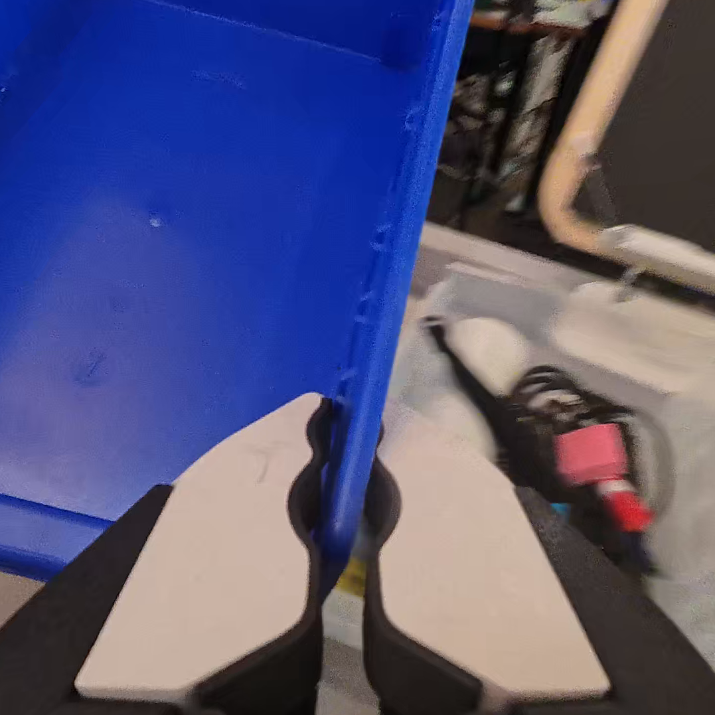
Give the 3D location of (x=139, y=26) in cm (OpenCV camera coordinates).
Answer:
(-10.8, -15.7, 29.0)

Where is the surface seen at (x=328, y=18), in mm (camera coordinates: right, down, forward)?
(-15, -160, 290)

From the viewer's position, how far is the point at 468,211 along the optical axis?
99.55 inches

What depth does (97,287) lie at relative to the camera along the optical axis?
0.221 metres

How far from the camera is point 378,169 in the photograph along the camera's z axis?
265 mm

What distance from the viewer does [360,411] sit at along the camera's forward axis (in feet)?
0.351

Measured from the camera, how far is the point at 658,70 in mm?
447

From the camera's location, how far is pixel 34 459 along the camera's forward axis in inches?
7.29

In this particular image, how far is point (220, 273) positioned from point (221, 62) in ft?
0.395

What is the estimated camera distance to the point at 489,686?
5.8cm

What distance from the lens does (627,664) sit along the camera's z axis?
61 mm

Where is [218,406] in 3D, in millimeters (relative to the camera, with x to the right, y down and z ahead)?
(-54, 21, 203)

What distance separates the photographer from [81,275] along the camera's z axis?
0.730 ft
